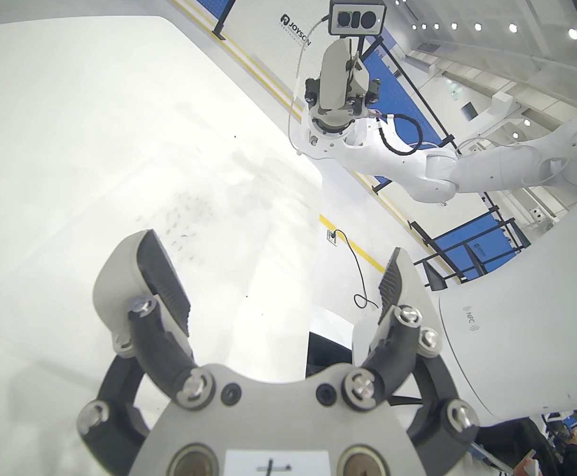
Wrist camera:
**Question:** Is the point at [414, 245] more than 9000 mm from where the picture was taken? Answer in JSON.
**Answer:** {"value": false}

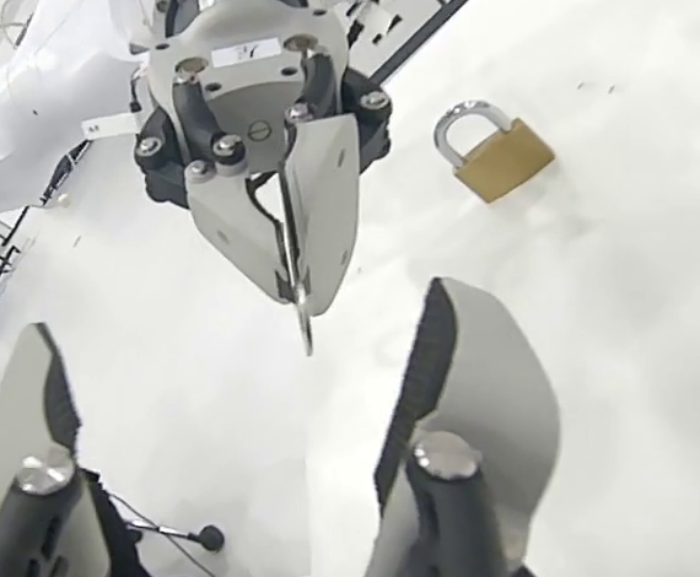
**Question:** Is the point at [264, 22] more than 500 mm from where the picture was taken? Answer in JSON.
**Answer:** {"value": false}

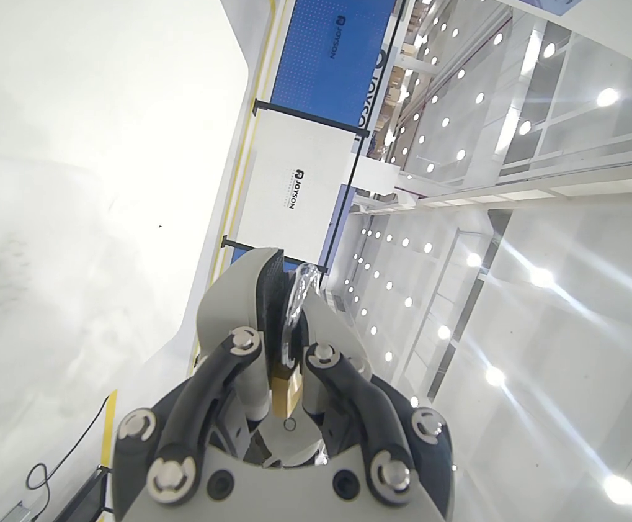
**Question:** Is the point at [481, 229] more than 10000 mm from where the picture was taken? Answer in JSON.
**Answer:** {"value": false}

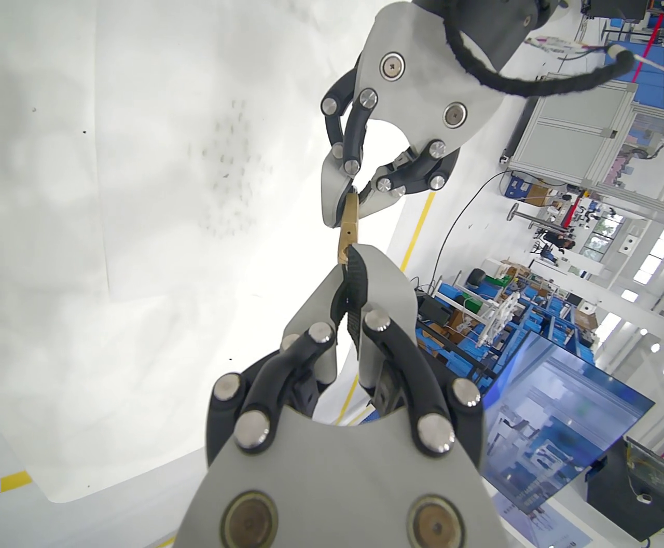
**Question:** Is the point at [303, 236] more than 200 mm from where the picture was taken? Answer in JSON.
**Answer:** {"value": true}

